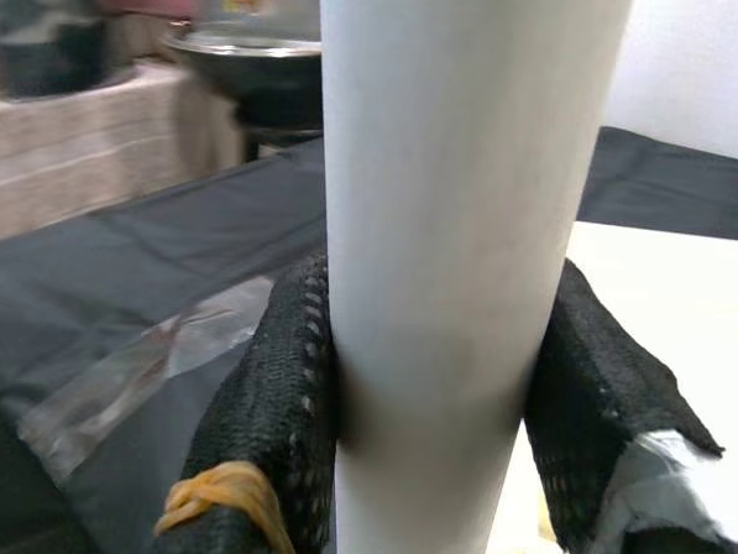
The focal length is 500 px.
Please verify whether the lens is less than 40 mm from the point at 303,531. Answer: no
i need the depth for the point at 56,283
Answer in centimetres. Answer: Roughly 40.9 cm.
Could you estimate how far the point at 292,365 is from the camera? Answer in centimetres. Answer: It's 6.3 cm away.
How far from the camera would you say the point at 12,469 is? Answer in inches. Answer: It's about 10.7 in away.
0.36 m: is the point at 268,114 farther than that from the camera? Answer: yes
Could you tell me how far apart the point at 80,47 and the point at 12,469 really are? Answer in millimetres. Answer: Roughly 797 mm.
